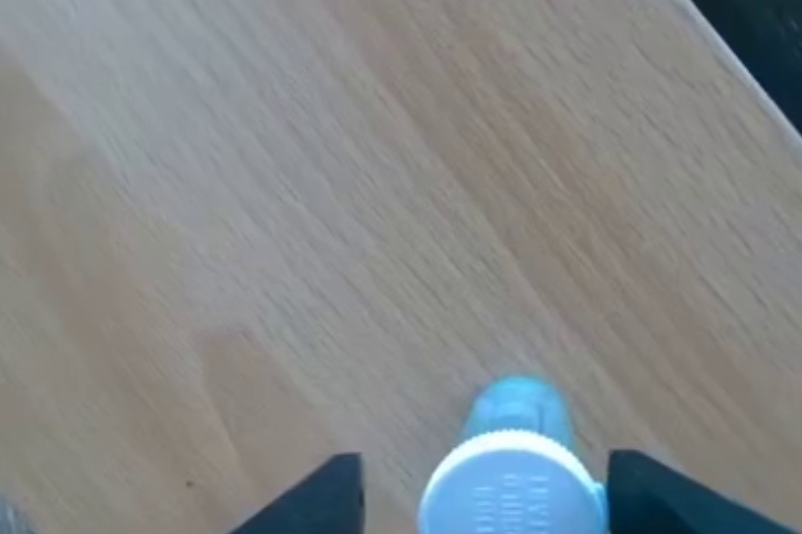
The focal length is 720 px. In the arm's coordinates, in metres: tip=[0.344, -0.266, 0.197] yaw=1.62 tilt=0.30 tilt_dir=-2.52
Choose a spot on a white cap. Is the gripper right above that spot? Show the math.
White cap: pixel (515, 499)
Where the gripper would land: (497, 481)
Error right in the picture ≈ 0.003 m
Error up in the picture ≈ 0.000 m
Picture right, in the arm's axes = (cos(yaw), sin(yaw)) = (cos(1.62), sin(1.62)) = (-0.049, 0.999)
Picture up, in the arm's axes = (-sin(yaw), cos(yaw)) = (-0.999, -0.049)
Move = error right × picture right + error up × picture up = 0.003 × (-0.049, 0.999) + 0.000 × (-0.999, -0.049) = (0.000, 0.003) m
New position = tip + move = (0.344, -0.266) + (0.000, 0.003) = (0.344, -0.263) m
Length of the move = √(0.000² + 0.003²) = 0.003 m
Lined up (within 0.02 m)? 0.003 < 0.02, so yes
